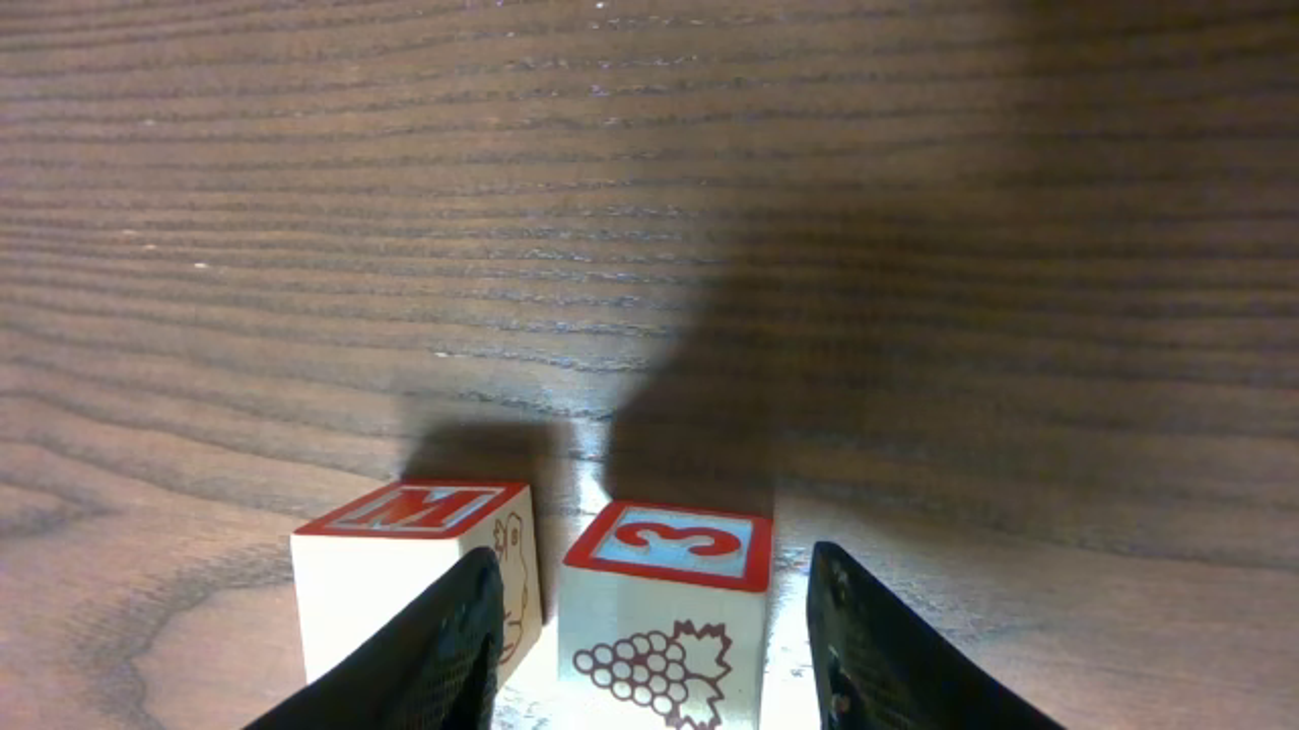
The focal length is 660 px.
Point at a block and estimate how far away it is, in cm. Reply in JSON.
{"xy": [664, 570], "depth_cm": 9.3}
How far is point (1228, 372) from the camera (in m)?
0.097
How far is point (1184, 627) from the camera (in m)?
0.102
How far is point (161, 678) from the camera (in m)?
0.154
